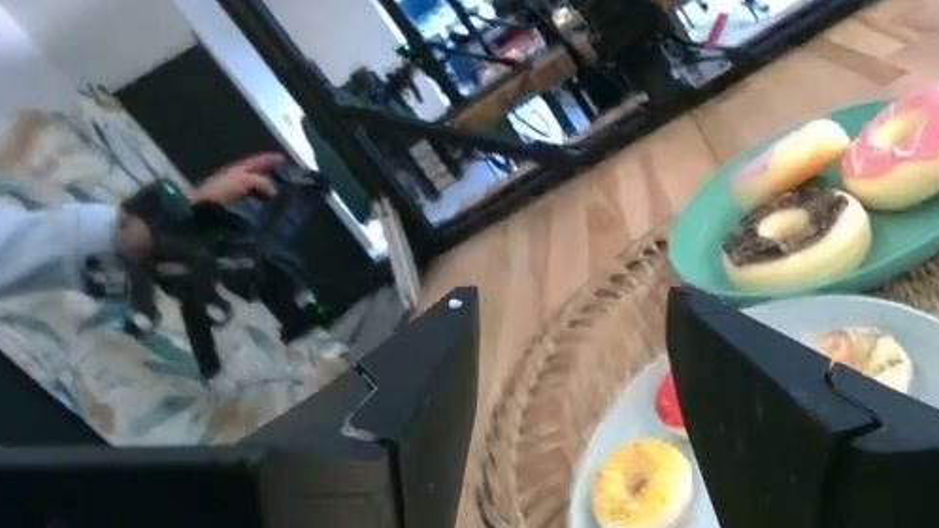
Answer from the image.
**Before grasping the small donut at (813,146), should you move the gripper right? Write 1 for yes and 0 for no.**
1

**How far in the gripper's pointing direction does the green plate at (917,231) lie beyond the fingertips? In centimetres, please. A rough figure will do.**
21 centimetres.

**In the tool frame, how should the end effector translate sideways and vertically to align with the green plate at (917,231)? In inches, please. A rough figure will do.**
8 inches right, 3 inches down.

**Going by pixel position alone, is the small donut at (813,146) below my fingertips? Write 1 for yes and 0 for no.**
0.

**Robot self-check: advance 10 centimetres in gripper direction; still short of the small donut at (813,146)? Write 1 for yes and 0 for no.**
1

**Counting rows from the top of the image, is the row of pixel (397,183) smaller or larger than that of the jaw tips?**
Smaller.

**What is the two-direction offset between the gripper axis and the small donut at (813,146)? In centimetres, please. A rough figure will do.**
16 centimetres right, 4 centimetres down.

